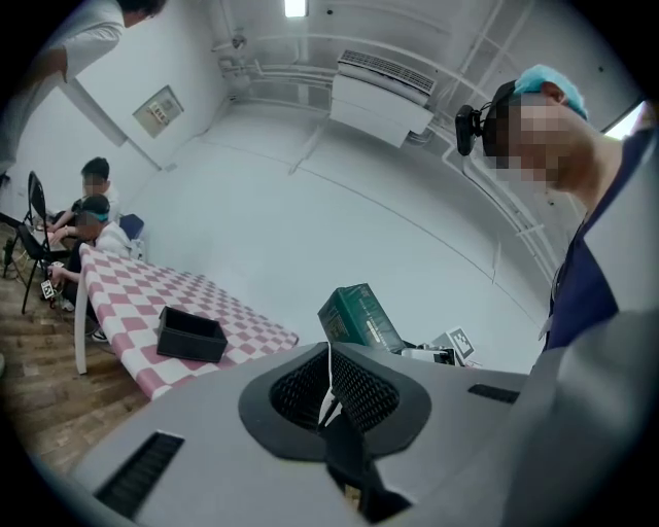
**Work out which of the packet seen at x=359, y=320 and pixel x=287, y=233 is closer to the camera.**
packet seen at x=359, y=320

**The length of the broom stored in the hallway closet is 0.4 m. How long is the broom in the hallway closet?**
0.4 m

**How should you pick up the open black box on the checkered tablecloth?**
Grip one of its upright side walls firmly and lift it straight up, keeping it level.

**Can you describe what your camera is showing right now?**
A fisheye view of a white-walled room with a table under a pink-and-white checkered cloth, a person in a blue hair cap and head-mounted device on the right, and other people on the left, two of them seated.

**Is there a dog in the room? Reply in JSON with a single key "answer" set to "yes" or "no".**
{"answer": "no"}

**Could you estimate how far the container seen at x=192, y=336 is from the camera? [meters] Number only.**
0.32

